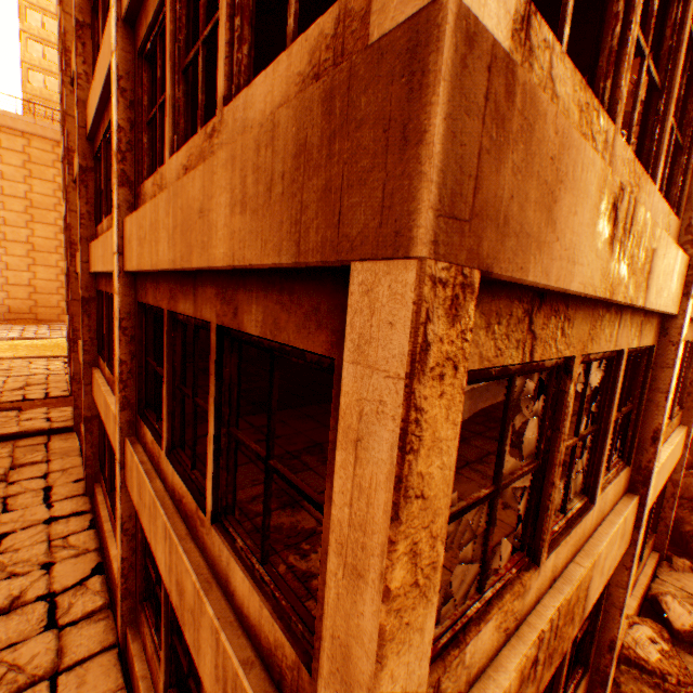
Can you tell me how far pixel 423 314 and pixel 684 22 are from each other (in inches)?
160

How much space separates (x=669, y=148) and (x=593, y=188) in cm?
298

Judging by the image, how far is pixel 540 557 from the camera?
2.54 m

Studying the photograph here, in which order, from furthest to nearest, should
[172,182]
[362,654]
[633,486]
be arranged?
[633,486], [172,182], [362,654]

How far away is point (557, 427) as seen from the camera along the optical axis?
2.41 meters

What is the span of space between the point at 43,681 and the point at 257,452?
6.02 m

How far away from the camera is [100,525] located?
8289 millimetres

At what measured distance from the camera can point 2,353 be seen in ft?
77.4

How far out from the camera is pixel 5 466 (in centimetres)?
1012

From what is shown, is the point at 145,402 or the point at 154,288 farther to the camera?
the point at 145,402

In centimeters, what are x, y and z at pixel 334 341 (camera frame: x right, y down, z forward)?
(-5, -2, 148)

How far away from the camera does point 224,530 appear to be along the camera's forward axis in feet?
8.65

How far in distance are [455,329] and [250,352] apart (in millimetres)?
12435

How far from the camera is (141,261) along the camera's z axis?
380 cm

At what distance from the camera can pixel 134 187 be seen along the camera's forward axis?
457 cm

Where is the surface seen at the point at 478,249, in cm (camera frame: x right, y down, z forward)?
(43, -32, 113)

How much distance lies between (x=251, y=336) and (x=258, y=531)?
2.16m

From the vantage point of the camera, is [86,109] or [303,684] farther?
[86,109]

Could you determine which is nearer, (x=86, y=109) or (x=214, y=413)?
(x=214, y=413)

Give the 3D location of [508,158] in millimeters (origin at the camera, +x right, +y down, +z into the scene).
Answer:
(545, -633, 1167)

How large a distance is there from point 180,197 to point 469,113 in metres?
2.36

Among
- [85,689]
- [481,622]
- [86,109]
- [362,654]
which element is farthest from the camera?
[86,109]

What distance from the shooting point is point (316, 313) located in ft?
5.14
